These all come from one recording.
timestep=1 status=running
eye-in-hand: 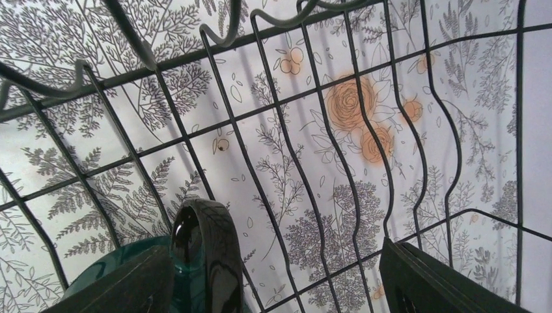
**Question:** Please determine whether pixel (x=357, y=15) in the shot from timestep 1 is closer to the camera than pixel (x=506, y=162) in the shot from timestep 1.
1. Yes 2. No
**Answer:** 1

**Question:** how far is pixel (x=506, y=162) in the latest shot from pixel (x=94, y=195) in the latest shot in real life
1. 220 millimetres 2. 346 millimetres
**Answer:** 2

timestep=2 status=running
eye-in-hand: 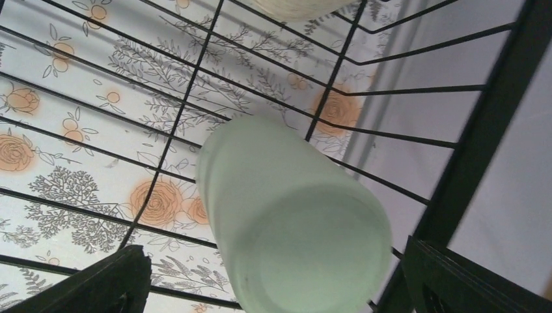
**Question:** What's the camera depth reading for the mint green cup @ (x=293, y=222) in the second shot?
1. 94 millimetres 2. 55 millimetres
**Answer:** 1

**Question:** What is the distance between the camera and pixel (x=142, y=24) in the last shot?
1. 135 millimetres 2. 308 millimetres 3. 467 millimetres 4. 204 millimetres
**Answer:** 4

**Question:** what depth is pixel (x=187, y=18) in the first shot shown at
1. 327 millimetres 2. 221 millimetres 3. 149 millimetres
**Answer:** 3

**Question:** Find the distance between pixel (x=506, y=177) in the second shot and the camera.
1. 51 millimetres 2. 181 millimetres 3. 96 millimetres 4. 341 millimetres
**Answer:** 2

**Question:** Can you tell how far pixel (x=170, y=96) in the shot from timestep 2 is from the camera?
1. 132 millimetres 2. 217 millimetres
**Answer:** 2

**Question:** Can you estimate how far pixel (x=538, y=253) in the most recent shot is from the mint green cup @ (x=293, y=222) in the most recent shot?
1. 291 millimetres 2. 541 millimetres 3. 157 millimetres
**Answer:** 3

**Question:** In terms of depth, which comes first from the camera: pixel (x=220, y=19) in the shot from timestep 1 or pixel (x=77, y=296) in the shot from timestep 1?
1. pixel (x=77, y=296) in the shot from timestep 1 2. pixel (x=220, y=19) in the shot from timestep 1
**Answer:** 1

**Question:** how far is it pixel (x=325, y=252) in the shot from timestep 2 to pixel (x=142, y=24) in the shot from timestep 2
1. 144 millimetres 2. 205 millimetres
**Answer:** 2

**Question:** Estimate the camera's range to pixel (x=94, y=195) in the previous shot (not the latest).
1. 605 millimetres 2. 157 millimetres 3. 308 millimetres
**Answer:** 2

